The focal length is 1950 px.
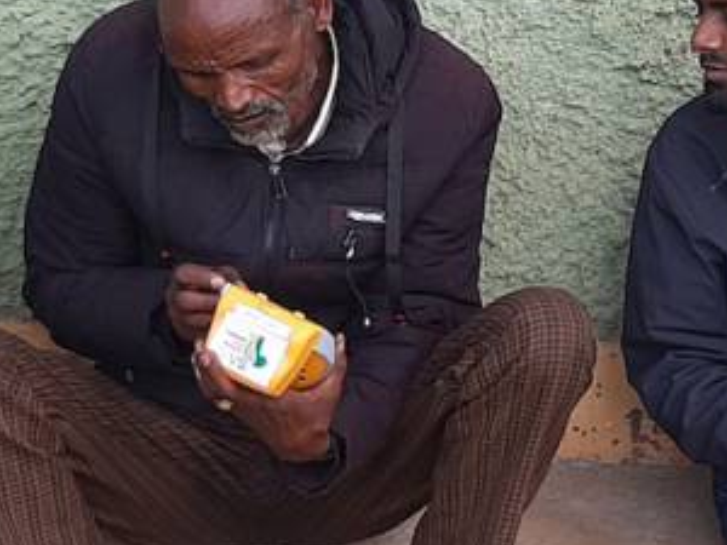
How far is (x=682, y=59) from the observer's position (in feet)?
11.0

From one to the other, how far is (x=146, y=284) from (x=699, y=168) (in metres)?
0.86

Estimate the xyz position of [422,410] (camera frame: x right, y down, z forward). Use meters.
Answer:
(0.09, 0.21, 2.90)

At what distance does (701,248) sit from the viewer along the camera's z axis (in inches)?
118

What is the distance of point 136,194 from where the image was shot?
2933 mm

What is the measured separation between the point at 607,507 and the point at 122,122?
3.65 ft

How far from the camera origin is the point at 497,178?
3.41 metres

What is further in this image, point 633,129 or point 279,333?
point 633,129

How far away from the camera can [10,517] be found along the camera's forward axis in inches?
108

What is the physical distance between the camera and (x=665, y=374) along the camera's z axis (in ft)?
9.81

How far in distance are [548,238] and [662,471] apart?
0.48 metres

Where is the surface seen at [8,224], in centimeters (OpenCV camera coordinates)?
(-62, -9, 339)

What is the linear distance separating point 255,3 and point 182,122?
0.28m

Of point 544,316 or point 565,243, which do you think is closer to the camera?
point 544,316

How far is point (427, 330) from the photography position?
9.92 feet

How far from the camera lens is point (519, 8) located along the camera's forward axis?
332 centimetres

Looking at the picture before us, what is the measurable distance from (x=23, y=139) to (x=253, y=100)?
0.74 m

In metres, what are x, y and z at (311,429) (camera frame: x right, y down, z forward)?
(-0.07, 0.22, 2.75)

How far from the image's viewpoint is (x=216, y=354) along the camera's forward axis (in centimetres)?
260

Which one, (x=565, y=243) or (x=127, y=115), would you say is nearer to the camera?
(x=127, y=115)

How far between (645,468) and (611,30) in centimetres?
80
